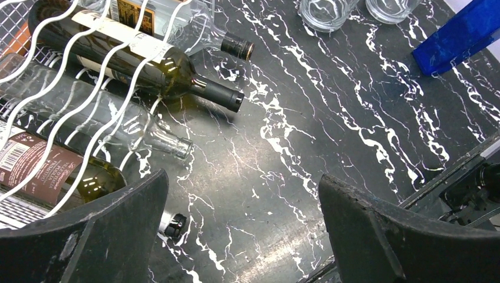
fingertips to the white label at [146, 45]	260 mm
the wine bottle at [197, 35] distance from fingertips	293 mm
